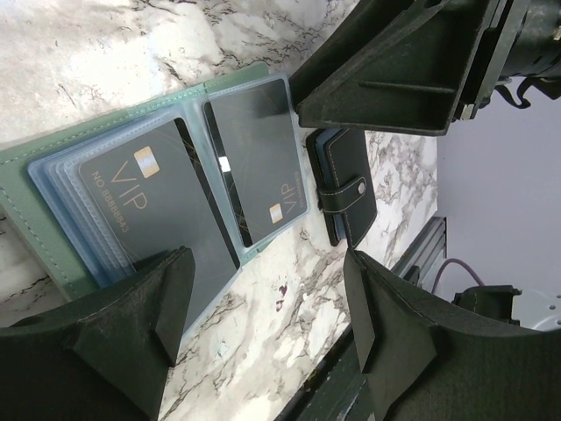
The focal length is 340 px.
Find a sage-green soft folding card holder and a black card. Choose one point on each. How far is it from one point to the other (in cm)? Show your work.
Sage-green soft folding card holder: at (22, 203), depth ≈ 11.0 cm
Black card: at (250, 120), depth ≈ 18.8 cm
Difference in the image plane ≈ 8.2 cm
Depth difference = 18.8 - 11.0 = 7.8 cm
Straight-line distance = sqrt(difference in the image plane^2 + depth difference^2) = sqrt(8.2^2 + 7.8^2) = 11.3 cm
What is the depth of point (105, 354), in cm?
7.7
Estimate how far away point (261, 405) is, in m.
0.241
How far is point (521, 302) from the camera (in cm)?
38.1
